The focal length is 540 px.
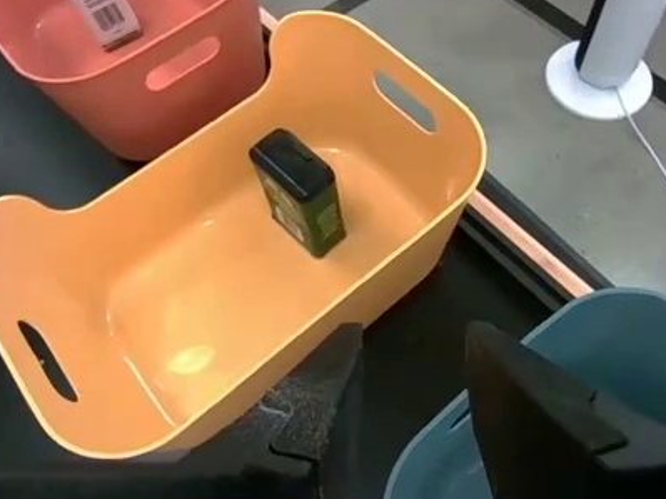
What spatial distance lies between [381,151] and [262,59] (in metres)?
0.136

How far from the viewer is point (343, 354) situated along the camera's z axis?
8.8 centimetres

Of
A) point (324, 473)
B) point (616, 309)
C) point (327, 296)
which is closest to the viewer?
point (324, 473)

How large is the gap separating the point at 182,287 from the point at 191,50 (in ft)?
0.568

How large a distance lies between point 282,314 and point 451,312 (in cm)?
12.1

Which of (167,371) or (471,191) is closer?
(471,191)

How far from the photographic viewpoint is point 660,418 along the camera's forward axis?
302 millimetres

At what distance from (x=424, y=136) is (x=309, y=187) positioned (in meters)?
0.086

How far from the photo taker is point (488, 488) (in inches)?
12.85

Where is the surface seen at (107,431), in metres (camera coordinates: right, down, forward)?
(-0.117, 0.095, 0.290)

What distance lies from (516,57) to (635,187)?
532 millimetres

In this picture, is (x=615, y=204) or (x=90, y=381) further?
(x=615, y=204)

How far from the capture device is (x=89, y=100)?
1.254 ft

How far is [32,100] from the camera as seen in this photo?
0.527m

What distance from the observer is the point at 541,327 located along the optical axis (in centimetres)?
24.8

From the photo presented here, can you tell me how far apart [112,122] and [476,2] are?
1.603m

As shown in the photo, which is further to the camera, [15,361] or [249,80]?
[249,80]

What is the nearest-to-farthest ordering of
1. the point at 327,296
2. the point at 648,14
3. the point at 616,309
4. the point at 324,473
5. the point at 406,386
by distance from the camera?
the point at 324,473 < the point at 616,309 < the point at 406,386 < the point at 327,296 < the point at 648,14

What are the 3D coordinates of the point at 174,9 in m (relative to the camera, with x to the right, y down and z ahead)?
(-0.157, -0.240, 0.555)

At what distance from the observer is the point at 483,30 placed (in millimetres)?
1648

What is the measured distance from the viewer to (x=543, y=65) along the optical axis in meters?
1.555

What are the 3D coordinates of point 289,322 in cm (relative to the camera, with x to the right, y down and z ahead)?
(-3.0, 5.2, 39.0)

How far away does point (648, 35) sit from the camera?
1307mm
